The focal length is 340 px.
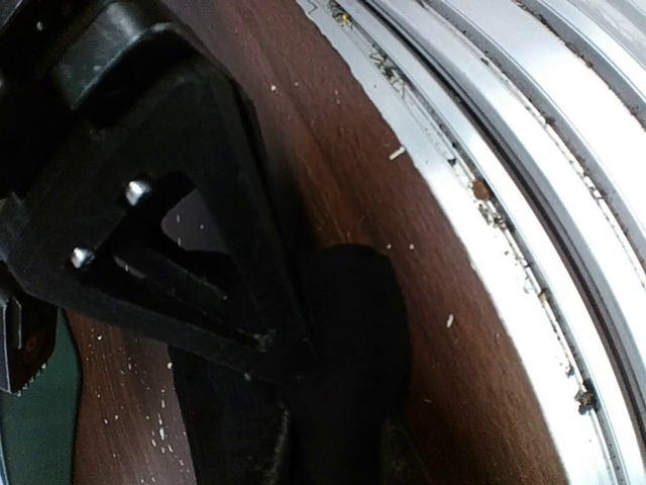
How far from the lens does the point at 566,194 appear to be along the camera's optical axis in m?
0.085

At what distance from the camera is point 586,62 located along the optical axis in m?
0.081

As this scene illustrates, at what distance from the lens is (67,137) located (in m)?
0.043

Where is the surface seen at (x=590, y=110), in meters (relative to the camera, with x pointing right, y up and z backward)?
(0.082, 0.045, -0.080)

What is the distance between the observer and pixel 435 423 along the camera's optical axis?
94 mm

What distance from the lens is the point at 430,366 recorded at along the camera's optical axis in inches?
3.85

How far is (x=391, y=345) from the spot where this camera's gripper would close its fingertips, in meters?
0.030

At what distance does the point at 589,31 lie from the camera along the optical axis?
0.079 metres

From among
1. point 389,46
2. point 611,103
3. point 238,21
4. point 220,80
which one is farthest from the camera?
point 238,21

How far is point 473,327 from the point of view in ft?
0.305

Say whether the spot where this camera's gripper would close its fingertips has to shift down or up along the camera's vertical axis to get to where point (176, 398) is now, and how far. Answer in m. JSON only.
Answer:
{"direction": "down", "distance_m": 0.025}

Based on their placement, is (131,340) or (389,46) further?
(131,340)

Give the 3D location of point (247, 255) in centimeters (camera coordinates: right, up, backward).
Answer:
(-1.7, -0.1, -6.8)

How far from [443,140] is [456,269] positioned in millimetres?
45

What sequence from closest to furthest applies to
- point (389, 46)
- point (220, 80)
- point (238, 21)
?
point (220, 80) < point (389, 46) < point (238, 21)

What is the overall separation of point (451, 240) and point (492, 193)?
0.073 feet

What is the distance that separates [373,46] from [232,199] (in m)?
0.109

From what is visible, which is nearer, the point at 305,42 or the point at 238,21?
the point at 305,42

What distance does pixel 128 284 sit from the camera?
0.072 metres

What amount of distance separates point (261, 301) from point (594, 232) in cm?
9.4

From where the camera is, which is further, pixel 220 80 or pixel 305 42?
pixel 305 42

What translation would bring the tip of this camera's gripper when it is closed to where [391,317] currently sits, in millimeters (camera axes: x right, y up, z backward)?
(17, 33, -7)

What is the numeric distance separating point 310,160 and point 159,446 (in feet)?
0.593

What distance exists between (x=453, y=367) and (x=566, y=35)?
122 millimetres

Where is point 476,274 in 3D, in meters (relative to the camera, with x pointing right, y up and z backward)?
(0.043, -0.007, -0.095)

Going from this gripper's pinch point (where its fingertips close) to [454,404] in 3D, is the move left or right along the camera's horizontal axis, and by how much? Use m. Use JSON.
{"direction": "right", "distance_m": 0.036}

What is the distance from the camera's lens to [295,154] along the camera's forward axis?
5.33 inches
